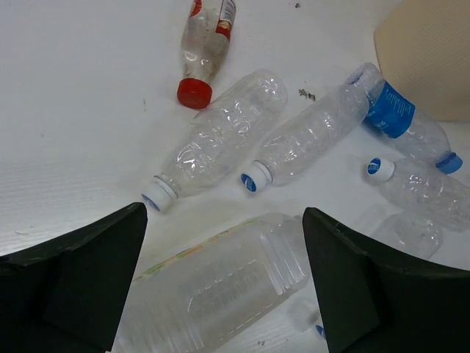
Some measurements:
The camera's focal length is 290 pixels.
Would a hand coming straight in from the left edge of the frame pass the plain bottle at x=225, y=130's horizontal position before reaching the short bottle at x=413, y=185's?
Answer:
yes
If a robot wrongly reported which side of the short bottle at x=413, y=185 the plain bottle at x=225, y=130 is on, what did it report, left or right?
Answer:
right
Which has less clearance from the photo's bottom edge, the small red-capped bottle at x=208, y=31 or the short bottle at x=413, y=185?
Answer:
the short bottle
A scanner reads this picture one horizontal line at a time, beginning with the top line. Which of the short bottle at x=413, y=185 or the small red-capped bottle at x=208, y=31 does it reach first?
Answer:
the small red-capped bottle
